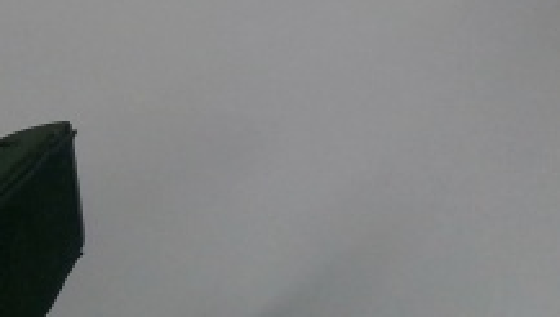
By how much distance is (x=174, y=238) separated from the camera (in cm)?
17.4

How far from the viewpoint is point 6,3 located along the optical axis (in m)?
0.249

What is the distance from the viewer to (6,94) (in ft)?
0.690

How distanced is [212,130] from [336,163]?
0.153ft

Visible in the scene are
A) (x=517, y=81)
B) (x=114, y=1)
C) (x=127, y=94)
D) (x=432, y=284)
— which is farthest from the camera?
(x=114, y=1)

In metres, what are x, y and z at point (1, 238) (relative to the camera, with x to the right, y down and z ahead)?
(-0.035, 0.010, 0.071)

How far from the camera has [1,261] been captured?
71 mm

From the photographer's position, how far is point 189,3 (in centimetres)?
25.9

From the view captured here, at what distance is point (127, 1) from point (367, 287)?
0.173 m

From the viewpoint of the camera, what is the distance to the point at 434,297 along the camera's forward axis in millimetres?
166

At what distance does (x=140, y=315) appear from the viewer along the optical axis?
0.157 metres

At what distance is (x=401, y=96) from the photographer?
225mm

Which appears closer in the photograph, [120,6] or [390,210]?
[390,210]

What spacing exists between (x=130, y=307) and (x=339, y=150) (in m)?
0.089

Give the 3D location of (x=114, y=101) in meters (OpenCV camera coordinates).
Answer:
(-0.063, -0.022, 0.212)

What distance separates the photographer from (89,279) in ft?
0.534

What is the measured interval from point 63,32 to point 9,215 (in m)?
0.187

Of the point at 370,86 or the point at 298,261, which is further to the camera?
the point at 370,86

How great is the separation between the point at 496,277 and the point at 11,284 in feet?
0.466

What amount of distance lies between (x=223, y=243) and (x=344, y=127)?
0.067 m

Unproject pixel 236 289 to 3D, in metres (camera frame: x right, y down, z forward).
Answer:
(-0.013, 0.037, 0.164)

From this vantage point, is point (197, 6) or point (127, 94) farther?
point (197, 6)

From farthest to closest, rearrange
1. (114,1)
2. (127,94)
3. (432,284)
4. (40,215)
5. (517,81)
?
(114,1) → (517,81) → (127,94) → (432,284) → (40,215)
